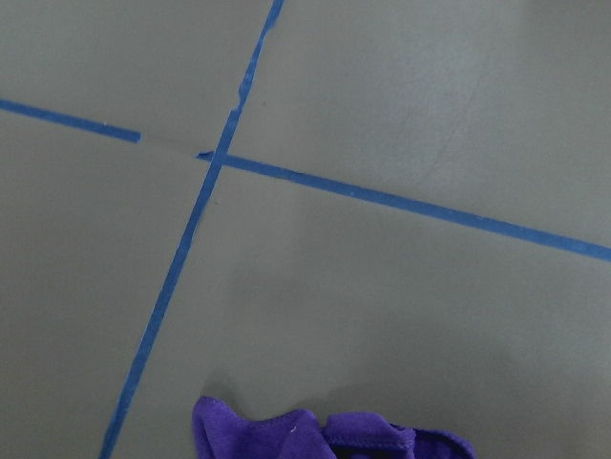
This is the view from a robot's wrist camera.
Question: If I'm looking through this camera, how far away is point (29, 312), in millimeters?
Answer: 287 millimeters

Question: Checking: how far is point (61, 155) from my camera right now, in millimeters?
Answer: 309 millimeters

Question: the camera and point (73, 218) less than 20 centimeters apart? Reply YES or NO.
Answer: NO

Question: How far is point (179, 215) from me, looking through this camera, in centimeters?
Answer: 29.4 centimeters

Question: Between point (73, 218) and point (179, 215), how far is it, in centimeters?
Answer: 7.5 centimeters

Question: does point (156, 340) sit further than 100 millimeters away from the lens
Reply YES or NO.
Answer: YES

